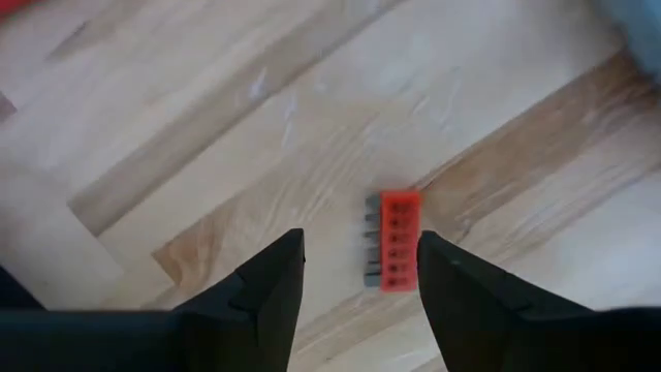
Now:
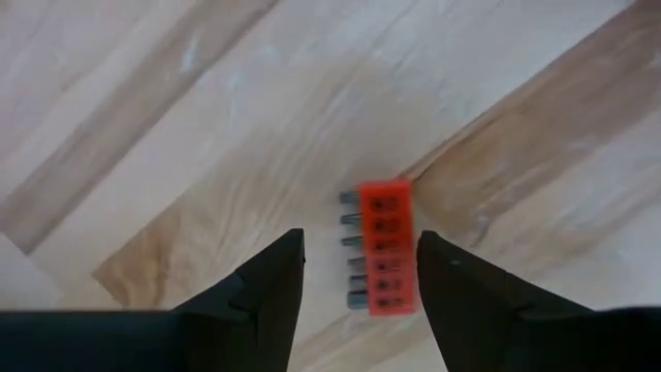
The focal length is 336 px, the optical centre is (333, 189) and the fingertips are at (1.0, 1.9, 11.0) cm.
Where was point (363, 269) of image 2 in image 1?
[378, 256]
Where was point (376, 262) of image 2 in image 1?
[390, 250]
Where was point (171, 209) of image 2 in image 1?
[228, 204]
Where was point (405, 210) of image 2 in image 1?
[414, 212]
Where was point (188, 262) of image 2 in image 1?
[236, 248]
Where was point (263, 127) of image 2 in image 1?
[311, 144]
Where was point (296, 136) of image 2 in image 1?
[335, 153]
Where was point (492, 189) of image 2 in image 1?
[475, 200]
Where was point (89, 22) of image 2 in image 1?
[178, 55]
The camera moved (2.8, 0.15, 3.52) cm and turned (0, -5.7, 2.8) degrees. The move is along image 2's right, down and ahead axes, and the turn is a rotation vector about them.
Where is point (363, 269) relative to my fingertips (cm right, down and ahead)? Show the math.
Same point in image 1: (378, 256)
Lens distortion: small
With the camera's turn undone = (378, 256) rotated by (0, 5.7, -2.8) degrees = (416, 254)
Parallax in x = 416 - 363 = 53 px
Pixels from centre = 416 - 333 = 83 px
Depth = (focal length * move right - pixels from centre * move ahead) / parallax = (336 * 2.8 - 83 * 3.52) / 53 = (940.8 - 292.16) / 53 = 648.64 / 53 = 12.2 cm
Right of the camera = (x - centre x) * depth / focal length = (363 - 333) * 12.2 / 336 = 1.1 cm
Down from the camera = (y - centre y) * depth / focal length = (269 - 189) * 12.2 / 336 = 2.9 cm
From the fingertips = (right, down, depth) - fingertips = (1.1, 2.9, 12.2) - (1.0, 1.9, 11.0) = (0.1, 1.0, 1.2) cm
Would the fingertips close on that exact spot? maybe
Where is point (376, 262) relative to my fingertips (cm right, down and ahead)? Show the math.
Same point in image 1: (390, 250)
Lens distortion: small
With the camera's turn undone = (390, 250) rotated by (0, 5.7, -2.8) degrees = (428, 248)
Parallax in x = 428 - 376 = 52 px
Pixels from centre = 428 - 333 = 95 px
Depth = (focal length * move right - pixels from centre * move ahead) / parallax = (336 * 2.8 - 95 * 3.52) / 52 = (940.8 - 334.4) / 52 = 606.4 / 52 = 11.7 cm
Right of the camera = (x - centre x) * depth / focal length = (376 - 333) * 11.7 / 336 = 1.5 cm
Down from the camera = (y - centre y) * depth / focal length = (262 - 189) * 11.7 / 336 = 2.5 cm
From the fingertips = (right, down, depth) - fingertips = (1.5, 2.5, 11.7) - (1.0, 1.9, 11.0) = (0.5, 0.6, 0.7) cm
Would the fingertips close on that exact spot? yes
